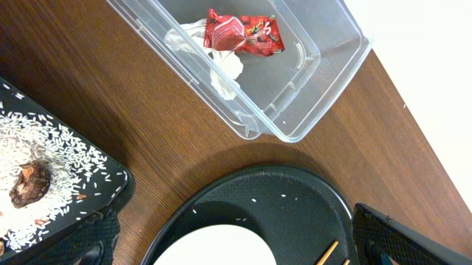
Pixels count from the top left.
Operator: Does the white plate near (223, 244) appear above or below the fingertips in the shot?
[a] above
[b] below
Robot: b
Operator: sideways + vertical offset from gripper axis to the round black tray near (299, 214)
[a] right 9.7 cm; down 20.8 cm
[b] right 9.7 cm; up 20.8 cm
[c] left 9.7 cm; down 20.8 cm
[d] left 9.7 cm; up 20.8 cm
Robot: a
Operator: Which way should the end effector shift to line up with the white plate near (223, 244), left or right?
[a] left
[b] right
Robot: a
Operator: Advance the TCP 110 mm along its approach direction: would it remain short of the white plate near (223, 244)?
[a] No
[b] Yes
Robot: b
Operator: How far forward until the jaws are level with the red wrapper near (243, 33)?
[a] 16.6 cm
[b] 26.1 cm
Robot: b
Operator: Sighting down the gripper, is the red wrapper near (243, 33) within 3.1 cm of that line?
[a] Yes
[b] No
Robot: b
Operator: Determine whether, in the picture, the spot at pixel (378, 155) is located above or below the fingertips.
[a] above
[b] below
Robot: a
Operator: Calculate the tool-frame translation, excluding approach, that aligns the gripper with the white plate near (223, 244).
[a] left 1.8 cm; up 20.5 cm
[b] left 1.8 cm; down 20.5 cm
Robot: b
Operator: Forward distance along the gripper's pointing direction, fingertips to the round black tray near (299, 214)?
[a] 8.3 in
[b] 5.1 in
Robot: a
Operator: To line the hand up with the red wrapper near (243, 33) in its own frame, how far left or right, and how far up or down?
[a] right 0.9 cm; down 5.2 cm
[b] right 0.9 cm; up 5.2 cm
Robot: b
